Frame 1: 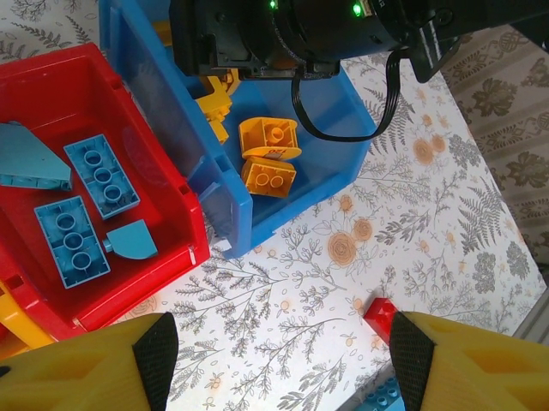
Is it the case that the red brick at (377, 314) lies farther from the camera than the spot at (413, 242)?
no

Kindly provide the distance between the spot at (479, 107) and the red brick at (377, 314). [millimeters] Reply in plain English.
Around 452 mm.

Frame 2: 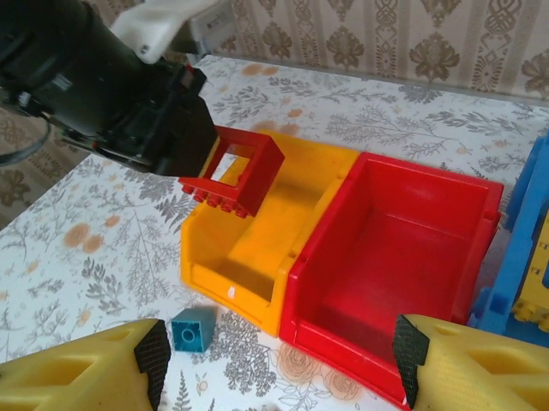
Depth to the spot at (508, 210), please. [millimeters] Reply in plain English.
Looks like 288 mm.

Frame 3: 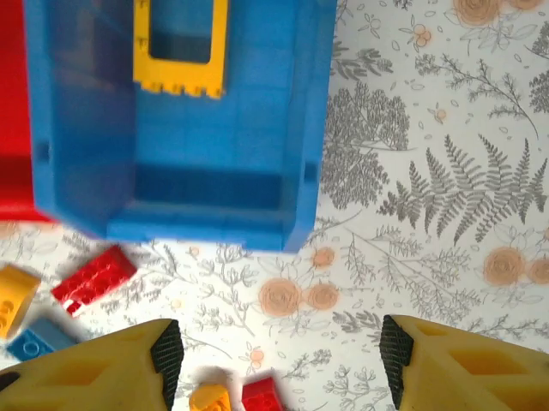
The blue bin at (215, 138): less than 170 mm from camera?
no

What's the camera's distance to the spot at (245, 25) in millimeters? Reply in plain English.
Estimated at 265 mm.

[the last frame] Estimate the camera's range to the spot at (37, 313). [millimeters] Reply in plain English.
308 mm.

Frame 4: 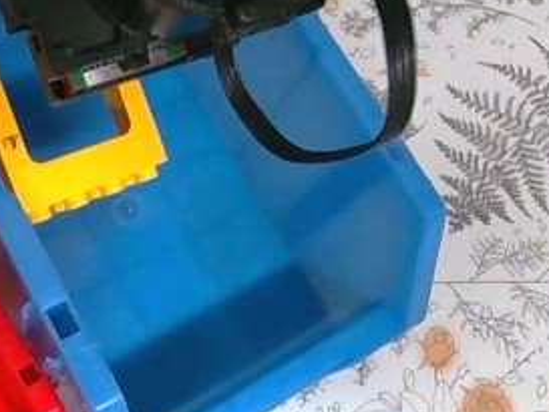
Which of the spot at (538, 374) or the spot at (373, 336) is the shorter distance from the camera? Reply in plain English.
the spot at (373, 336)

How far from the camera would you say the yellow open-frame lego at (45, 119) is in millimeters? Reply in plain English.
375 mm.

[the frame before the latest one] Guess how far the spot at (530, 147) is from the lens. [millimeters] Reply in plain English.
The depth is 296 mm.

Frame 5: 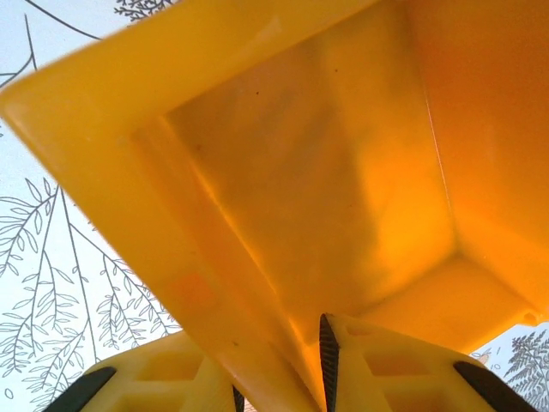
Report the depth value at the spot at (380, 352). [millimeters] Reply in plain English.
Depth: 69 mm.

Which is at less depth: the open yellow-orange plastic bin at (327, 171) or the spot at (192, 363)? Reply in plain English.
The spot at (192, 363) is closest.

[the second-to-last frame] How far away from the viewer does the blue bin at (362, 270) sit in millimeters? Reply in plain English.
353 mm.

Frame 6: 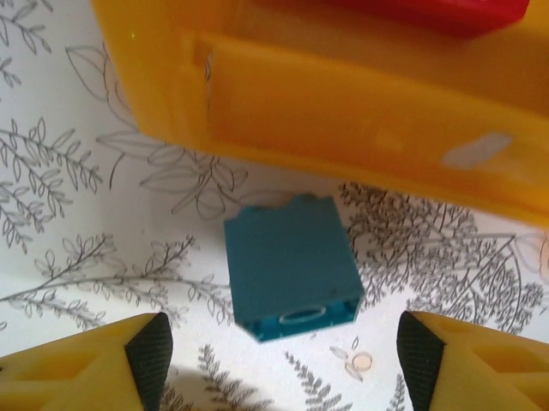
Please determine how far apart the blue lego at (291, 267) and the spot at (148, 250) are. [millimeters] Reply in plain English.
Estimated: 50 mm.

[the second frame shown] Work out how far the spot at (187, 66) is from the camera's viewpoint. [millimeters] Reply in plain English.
About 190 mm from the camera.

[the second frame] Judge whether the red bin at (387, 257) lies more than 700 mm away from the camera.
no

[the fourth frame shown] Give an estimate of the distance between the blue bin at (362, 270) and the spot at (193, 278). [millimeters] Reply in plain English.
I get 82 mm.

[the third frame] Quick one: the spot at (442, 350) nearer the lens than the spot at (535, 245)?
yes

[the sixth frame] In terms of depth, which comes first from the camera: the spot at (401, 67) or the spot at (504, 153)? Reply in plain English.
The spot at (504, 153) is nearer the lens.

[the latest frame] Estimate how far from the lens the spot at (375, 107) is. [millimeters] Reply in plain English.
The spot at (375, 107) sits about 55 mm away.

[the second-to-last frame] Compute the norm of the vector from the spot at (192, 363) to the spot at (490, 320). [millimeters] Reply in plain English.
Best guess: 140 mm.

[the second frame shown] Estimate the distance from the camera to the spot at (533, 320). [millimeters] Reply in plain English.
Depth: 260 mm.

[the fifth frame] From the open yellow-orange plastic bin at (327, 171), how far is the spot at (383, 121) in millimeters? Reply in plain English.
Straight line: 31 mm.

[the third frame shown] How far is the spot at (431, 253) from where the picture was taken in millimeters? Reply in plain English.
It's roughly 312 mm from the lens.

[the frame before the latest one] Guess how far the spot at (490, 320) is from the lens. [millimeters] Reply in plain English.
The camera is 149 mm from the spot at (490, 320).

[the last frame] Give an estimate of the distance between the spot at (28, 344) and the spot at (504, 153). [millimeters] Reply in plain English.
About 148 mm.

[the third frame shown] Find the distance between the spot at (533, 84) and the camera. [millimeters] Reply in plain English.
Its depth is about 285 mm.

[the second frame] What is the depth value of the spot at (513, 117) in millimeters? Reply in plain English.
About 396 mm.

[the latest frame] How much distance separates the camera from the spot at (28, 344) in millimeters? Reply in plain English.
113 mm.

